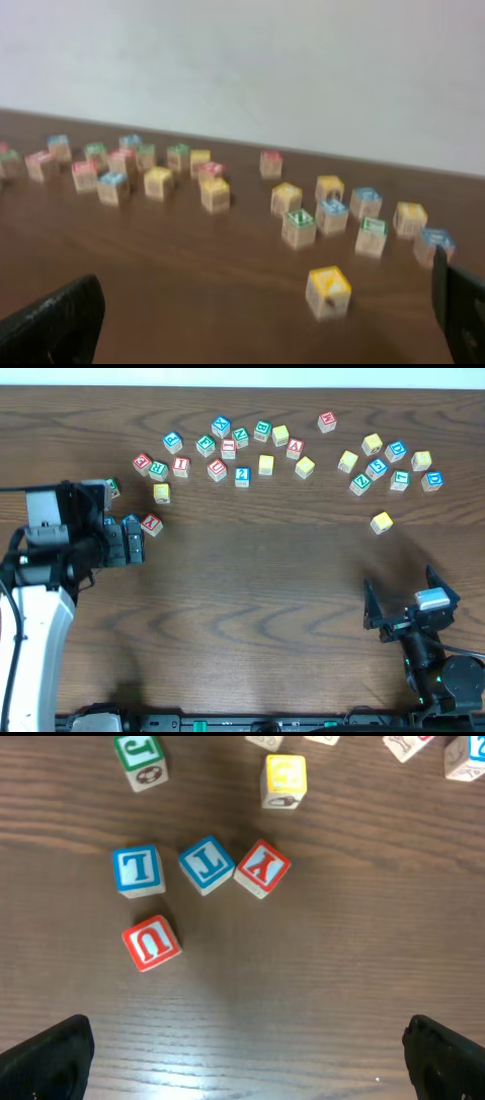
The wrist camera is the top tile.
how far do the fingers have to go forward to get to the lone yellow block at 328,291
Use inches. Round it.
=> about 6 inches
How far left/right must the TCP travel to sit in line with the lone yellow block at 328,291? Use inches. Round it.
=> right by 2 inches
